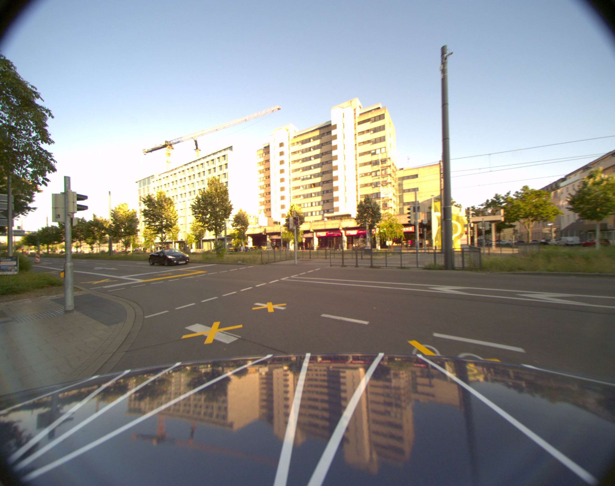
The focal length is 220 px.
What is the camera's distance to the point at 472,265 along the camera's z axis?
9.93m

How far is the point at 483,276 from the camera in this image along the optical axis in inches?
333

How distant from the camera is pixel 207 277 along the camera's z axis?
11264 mm

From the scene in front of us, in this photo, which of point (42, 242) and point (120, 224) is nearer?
point (120, 224)

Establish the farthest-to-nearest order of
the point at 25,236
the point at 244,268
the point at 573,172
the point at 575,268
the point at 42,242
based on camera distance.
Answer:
the point at 25,236 → the point at 42,242 → the point at 573,172 → the point at 244,268 → the point at 575,268

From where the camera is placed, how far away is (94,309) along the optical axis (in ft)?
20.2

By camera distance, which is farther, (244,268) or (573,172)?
(573,172)

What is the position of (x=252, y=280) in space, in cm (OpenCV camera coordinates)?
(-259, 159, 990)

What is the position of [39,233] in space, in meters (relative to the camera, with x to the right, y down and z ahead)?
(-76.32, -3.46, 61.23)

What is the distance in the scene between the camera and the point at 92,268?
61.1ft

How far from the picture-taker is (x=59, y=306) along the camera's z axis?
21.6ft

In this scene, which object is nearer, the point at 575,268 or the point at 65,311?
the point at 65,311

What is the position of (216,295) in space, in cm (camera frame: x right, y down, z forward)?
(-314, 169, 736)

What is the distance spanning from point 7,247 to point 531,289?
2123 cm

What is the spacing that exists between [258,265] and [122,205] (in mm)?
27309

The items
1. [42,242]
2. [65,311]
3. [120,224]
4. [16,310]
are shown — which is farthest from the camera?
[42,242]

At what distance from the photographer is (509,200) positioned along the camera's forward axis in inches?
1312

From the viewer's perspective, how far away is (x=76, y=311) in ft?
19.3

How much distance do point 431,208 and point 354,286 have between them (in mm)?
45159

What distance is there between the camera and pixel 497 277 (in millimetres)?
8132

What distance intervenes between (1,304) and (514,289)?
1571cm

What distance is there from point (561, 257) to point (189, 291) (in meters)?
16.5

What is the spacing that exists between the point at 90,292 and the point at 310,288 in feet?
29.1
